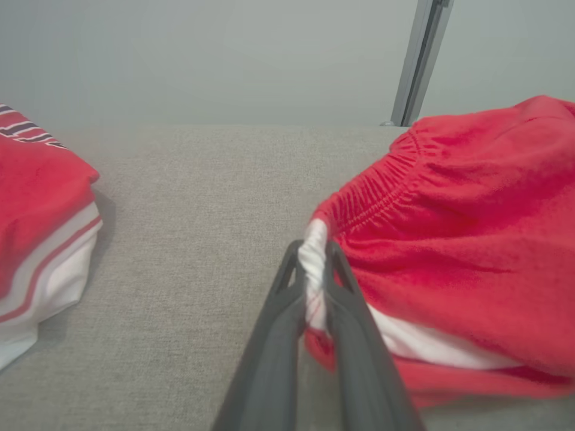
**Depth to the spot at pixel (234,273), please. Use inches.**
Roughly 7.7 in.

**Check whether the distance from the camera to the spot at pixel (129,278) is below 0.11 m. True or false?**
false

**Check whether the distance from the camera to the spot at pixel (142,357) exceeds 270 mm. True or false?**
false

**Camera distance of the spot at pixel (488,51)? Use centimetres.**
That's 57.5 cm.

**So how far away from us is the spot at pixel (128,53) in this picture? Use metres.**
Estimated at 0.575 m.

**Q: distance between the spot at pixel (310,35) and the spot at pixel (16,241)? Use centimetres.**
~56.7 cm

